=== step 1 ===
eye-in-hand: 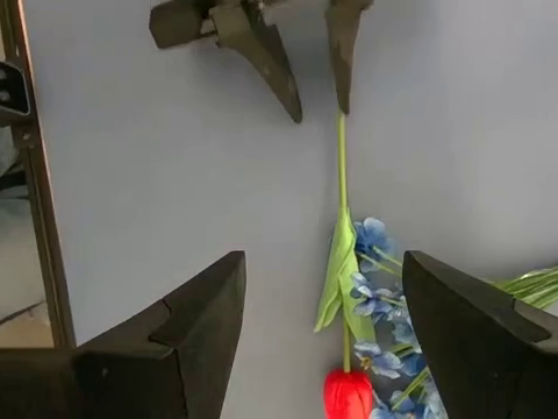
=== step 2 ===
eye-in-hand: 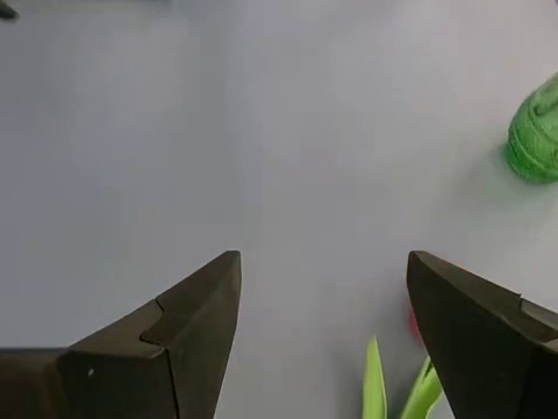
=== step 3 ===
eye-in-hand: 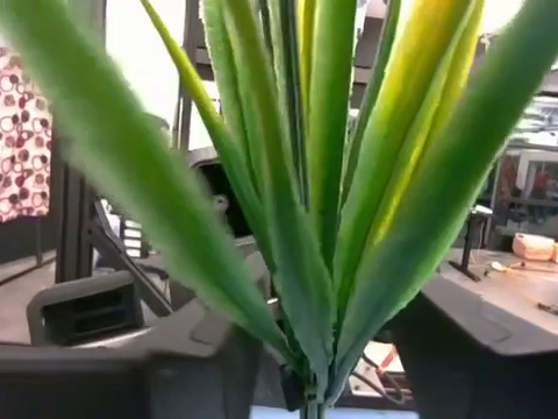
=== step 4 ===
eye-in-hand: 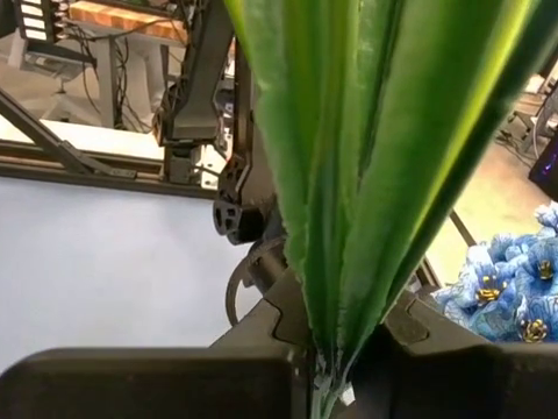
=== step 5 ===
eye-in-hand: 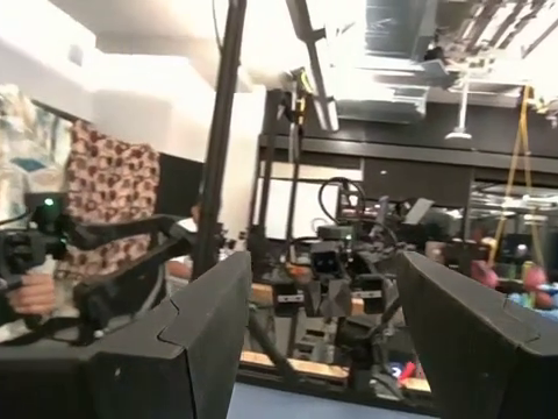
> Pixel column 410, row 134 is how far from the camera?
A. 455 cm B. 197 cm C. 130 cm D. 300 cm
A
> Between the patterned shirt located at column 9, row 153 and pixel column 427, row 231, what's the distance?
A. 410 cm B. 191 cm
A
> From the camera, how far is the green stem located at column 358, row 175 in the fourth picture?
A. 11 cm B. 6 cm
B
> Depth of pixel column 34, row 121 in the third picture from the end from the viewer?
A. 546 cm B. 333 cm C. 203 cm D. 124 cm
B
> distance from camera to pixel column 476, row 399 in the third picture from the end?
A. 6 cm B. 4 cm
A
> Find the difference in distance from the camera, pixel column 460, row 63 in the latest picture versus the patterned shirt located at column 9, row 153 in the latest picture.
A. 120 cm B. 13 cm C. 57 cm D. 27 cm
C
